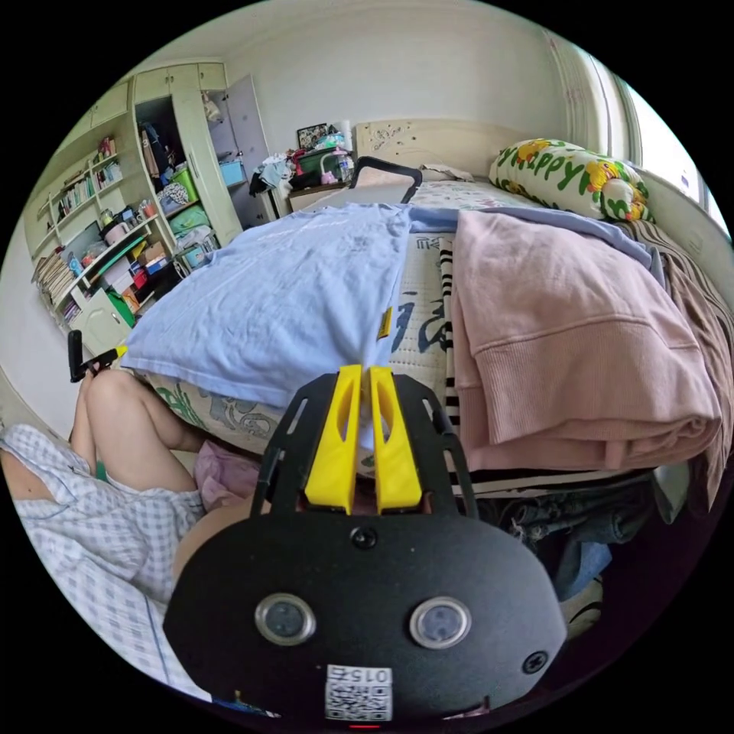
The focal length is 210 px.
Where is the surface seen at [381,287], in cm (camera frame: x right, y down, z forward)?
(1.8, -10.7, 26.2)

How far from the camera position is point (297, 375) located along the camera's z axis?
8.57 inches

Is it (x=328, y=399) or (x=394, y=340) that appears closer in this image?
(x=328, y=399)

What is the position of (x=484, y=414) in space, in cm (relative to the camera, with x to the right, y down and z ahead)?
(10.3, 3.8, 17.2)

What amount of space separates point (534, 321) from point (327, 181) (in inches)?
92.77

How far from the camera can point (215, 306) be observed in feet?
1.024

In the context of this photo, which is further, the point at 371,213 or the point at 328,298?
the point at 371,213

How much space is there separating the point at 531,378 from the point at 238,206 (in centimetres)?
362.1

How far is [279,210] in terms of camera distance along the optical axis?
6.039 ft

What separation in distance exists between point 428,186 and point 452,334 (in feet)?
5.244

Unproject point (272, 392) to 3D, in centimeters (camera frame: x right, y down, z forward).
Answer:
(-10.8, 2.4, 22.9)

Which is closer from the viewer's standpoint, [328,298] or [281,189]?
[328,298]

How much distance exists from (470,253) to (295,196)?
2292 mm

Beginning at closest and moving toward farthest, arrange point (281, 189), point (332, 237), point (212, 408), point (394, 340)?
point (394, 340) < point (212, 408) < point (332, 237) < point (281, 189)

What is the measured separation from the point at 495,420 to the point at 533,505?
0.225m

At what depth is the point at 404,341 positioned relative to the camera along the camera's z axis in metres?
0.228

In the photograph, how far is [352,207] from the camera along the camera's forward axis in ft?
2.068

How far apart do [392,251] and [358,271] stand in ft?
0.292

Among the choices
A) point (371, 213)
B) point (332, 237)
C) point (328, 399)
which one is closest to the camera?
point (328, 399)

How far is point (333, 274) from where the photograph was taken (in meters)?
0.299

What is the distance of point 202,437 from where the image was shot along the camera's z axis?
543 millimetres

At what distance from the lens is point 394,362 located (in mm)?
218

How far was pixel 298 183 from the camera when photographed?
1.615 meters
